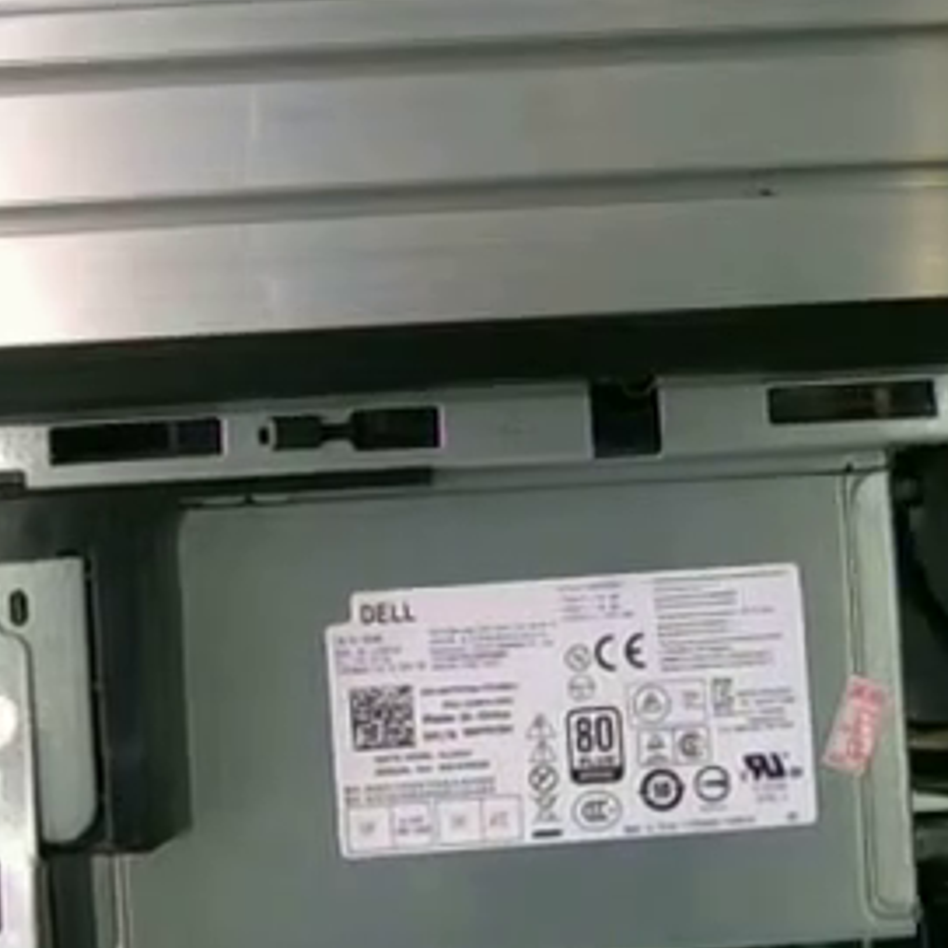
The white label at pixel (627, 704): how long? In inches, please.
Around 3.0 in long.
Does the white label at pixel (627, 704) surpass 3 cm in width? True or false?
true
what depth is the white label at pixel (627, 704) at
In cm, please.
I'd say 22.5 cm.
